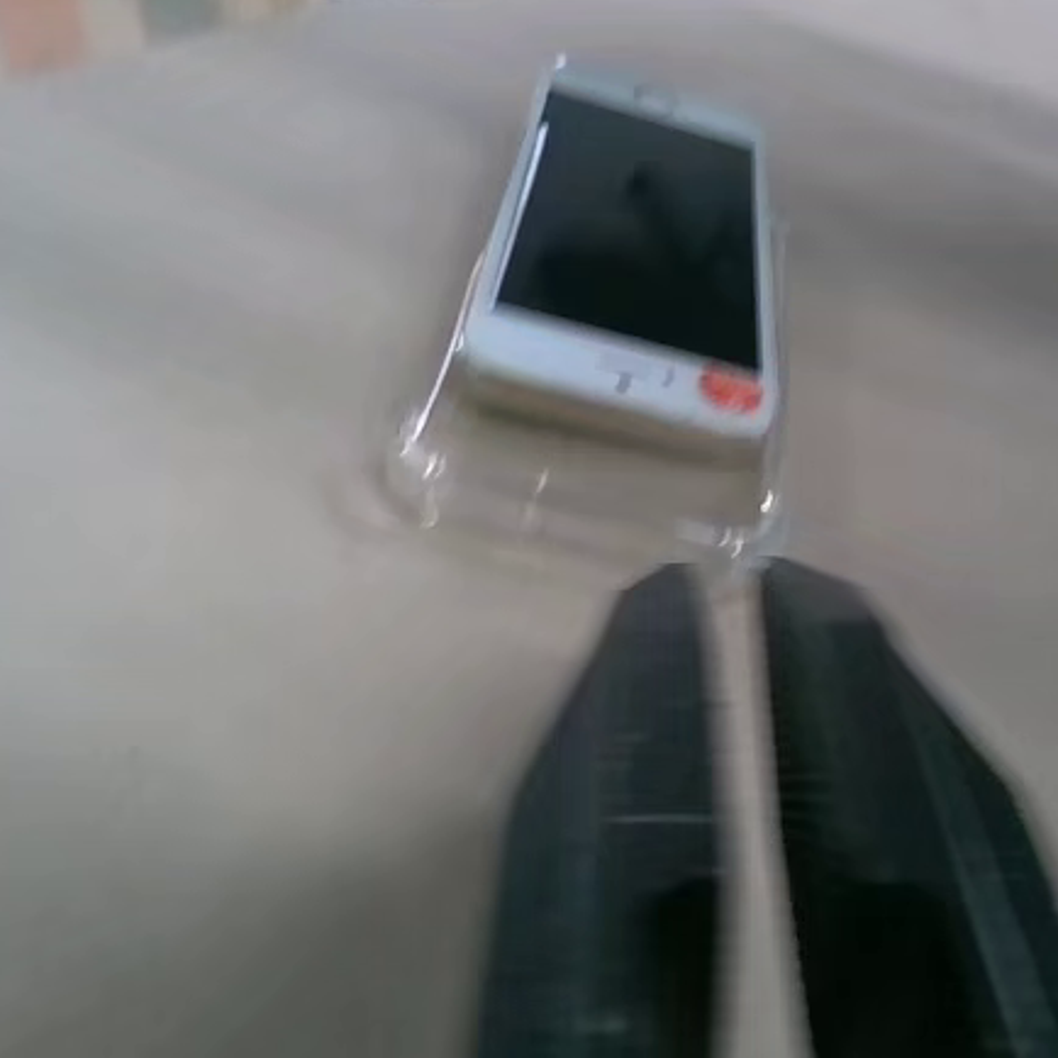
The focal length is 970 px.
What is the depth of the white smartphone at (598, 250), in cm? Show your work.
Real size ≈ 5.8 cm
Endpoints: (496, 222), (774, 299)
Size in the image = sqrt((774 - 496)^2 + (299 - 222)^2) = 288 px
Depth = focal length * real size / size in the image = 970 * 5.8 / 288 = 19.5 cm
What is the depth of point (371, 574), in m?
0.14
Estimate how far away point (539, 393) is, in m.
0.16
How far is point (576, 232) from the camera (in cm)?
19.5
